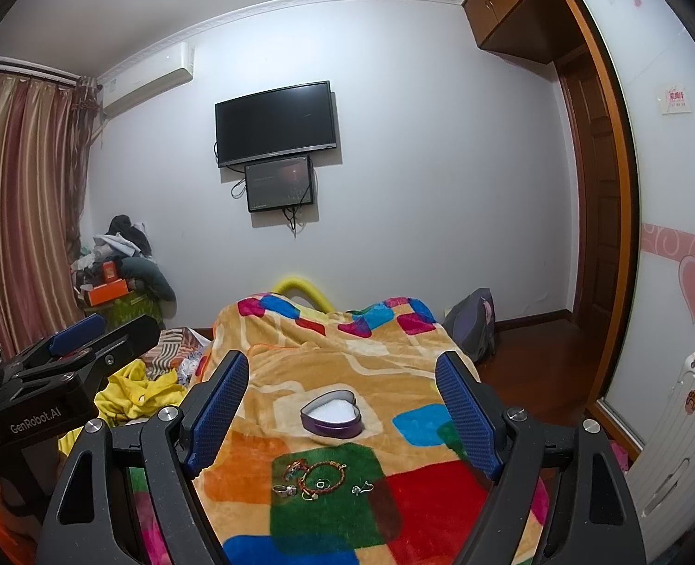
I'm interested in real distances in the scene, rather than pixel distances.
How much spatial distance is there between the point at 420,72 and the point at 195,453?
1987 mm

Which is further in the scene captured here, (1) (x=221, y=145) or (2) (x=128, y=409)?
(1) (x=221, y=145)

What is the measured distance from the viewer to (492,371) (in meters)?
1.421

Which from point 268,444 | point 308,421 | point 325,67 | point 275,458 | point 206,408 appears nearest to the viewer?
point 206,408

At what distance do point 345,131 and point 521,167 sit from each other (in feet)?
3.900

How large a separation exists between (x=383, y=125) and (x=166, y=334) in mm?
1646

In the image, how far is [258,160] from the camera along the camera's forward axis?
151.0 centimetres

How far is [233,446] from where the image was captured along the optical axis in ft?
1.128

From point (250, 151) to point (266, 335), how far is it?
117.4cm

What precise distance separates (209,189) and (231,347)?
123.3cm

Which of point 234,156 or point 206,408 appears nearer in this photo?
point 206,408

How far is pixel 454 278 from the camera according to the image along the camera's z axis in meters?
1.747

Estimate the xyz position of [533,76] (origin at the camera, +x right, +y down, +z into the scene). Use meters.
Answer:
(1.388, -1.510, 1.354)

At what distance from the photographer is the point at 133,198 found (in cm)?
159.4

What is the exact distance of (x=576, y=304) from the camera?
1.677 meters

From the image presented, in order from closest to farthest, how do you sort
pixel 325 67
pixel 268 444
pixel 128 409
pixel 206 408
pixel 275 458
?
1. pixel 206 408
2. pixel 275 458
3. pixel 268 444
4. pixel 128 409
5. pixel 325 67

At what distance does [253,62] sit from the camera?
4.536 ft

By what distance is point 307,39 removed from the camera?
134.6cm

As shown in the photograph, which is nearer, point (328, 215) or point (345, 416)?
point (345, 416)

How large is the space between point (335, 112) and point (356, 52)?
0.474 metres

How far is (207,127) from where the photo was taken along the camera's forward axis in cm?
149.5

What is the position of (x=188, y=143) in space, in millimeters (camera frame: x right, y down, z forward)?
(-1047, -919, 1516)

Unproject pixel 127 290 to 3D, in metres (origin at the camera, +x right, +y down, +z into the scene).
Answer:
(-1.345, 0.048, 1.369)
